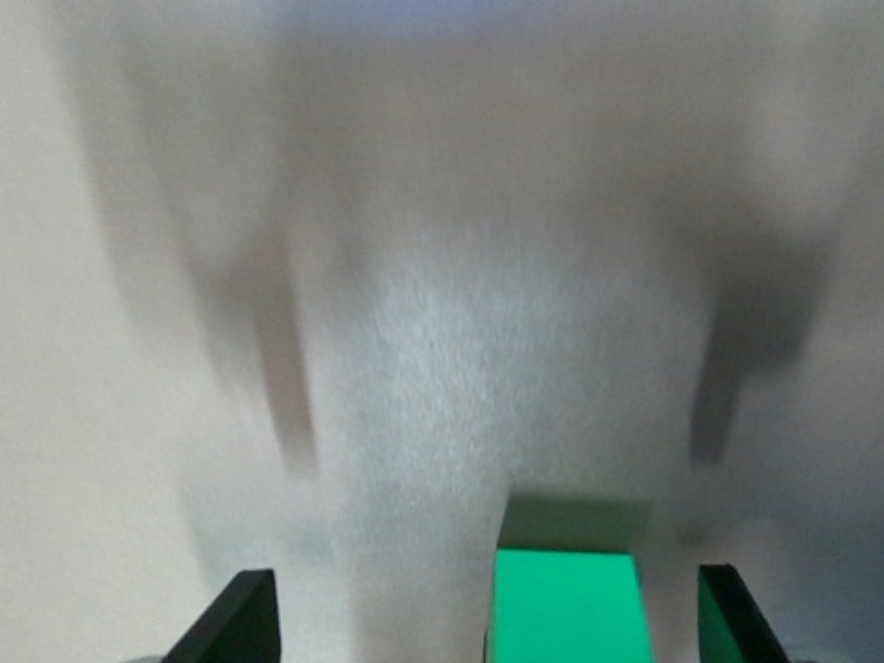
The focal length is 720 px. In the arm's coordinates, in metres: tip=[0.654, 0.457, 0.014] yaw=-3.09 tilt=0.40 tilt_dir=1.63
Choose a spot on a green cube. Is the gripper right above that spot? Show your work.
Green cube: at (569, 647)
Where the gripper would land: (489, 578)
Offset right in the picture ≈ 0.018 m
Offset up in the picture ≈ -0.003 m
Picture right, in the arm's axes = (cos(yaw), sin(yaw)) = (cos(-3.09), sin(-3.09)) = (-0.999, -0.052)
Picture up, in the arm's axes = (-sin(yaw), cos(yaw)) = (0.052, -0.999)
Move = offset right × picture right + offset up × picture up = 0.018 × (-0.999, -0.052) + (-0.003) × (0.052, -0.999) = (-0.018, 0.002) m
Goal = tip + move = (0.654, 0.457) + (-0.018, 0.002) = (0.636, 0.459) m
Distance to move = √((-0.018)² + 0.002²) = 0.018 m
Lined up (within 0.02 m)? 0.018 < 0.02, so yes
